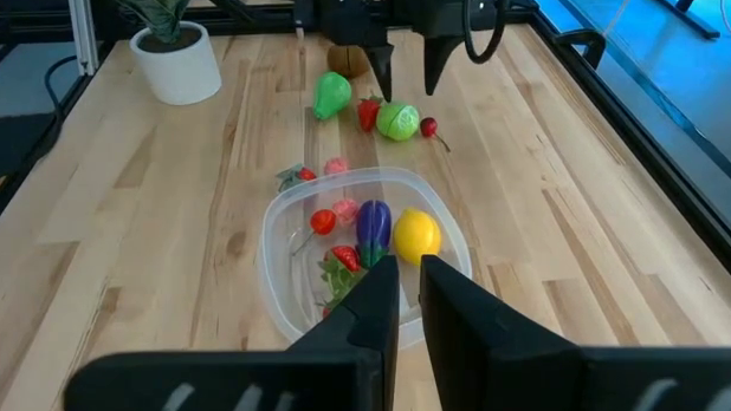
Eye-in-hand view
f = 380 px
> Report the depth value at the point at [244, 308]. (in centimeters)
35 centimeters.
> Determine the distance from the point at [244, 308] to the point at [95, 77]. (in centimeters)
52 centimeters.
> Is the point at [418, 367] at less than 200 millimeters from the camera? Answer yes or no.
No.
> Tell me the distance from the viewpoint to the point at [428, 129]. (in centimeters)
49 centimeters.
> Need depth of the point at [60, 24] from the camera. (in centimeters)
71 centimeters.
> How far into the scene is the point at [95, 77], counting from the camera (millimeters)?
620 millimeters.
